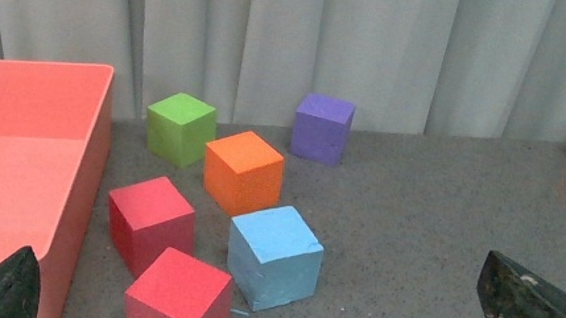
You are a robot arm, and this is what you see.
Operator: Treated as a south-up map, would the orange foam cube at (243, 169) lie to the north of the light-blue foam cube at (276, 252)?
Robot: no
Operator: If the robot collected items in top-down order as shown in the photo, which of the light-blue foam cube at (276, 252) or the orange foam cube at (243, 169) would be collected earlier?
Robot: the orange foam cube
